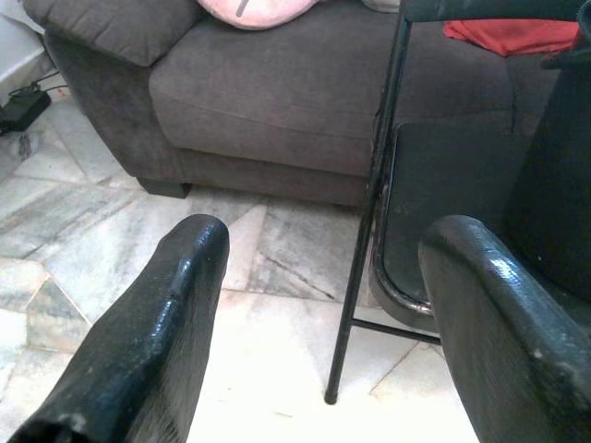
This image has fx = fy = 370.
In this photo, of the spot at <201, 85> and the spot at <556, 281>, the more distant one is the spot at <201, 85>.
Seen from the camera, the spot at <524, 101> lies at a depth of 66.0 centimeters.
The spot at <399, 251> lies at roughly 44.5 centimeters from the camera.
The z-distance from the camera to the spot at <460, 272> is 8.2 centimeters.
